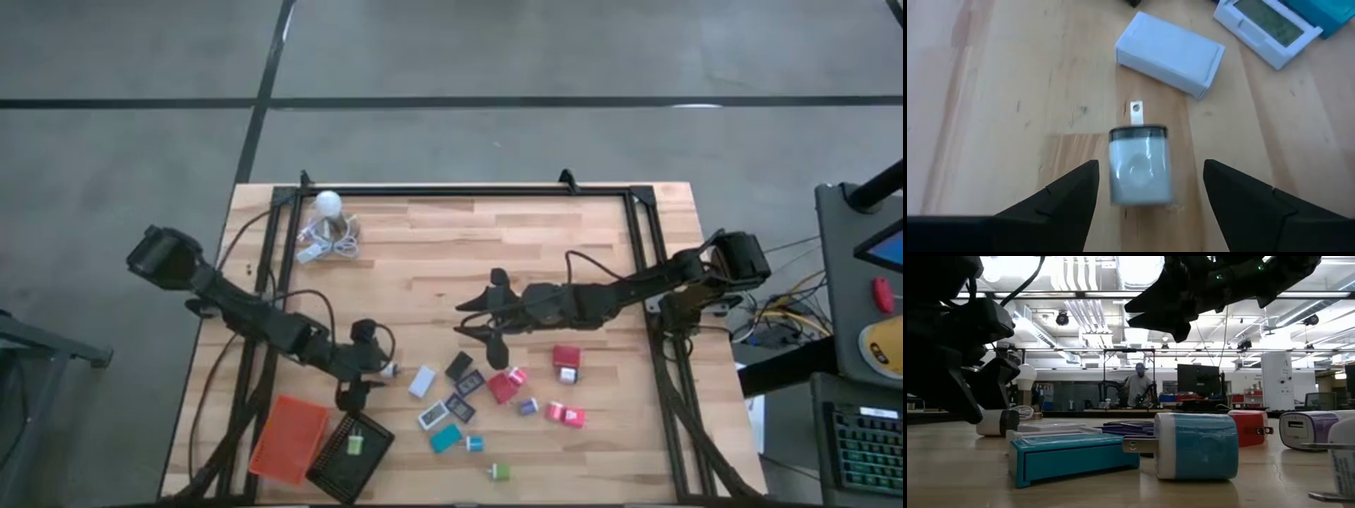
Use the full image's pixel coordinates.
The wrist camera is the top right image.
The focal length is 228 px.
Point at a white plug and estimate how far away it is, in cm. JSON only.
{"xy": [1139, 166], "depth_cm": 9.7}
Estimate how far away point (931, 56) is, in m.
0.145
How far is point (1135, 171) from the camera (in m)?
0.096
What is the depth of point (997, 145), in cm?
12.6
